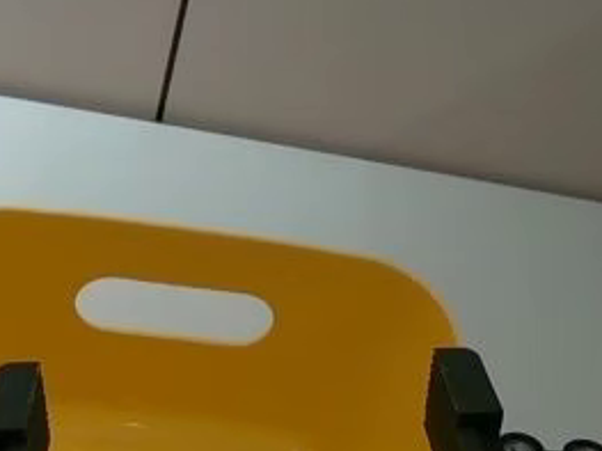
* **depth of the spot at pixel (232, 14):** 20.5 in
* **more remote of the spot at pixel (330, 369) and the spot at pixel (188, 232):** The spot at pixel (330, 369)
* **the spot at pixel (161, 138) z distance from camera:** 22.0 in
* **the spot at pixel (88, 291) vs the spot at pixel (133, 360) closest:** The spot at pixel (133, 360)
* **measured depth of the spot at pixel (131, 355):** 15.0 in
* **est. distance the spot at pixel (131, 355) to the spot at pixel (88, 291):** 3.2 in
